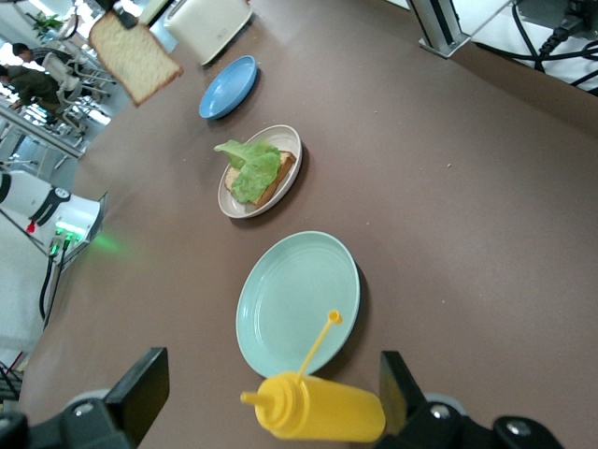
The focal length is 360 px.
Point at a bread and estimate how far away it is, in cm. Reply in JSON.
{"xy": [132, 53], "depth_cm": 77.9}
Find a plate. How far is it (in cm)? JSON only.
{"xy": [306, 276], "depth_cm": 49.6}
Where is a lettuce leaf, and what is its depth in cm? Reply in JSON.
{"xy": [256, 161], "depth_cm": 63.5}
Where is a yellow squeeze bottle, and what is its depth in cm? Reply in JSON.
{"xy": [297, 406], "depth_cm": 26.8}
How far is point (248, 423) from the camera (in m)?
0.453
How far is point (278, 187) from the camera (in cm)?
62.2
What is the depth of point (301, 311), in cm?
47.5
